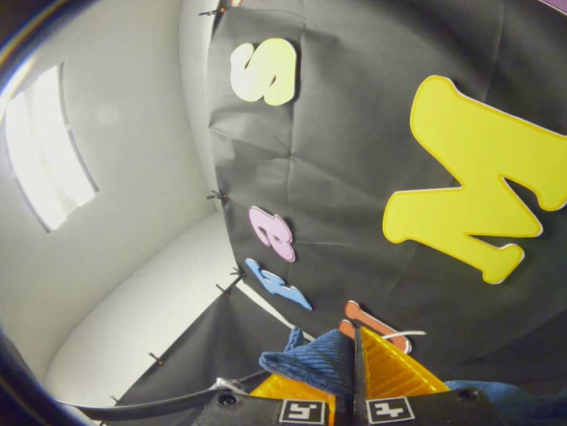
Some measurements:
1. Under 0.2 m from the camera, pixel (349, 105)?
no
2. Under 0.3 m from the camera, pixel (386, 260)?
no
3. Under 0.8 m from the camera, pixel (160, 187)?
no
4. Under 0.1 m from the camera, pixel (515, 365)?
no
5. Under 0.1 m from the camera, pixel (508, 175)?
no
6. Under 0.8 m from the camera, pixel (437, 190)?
yes
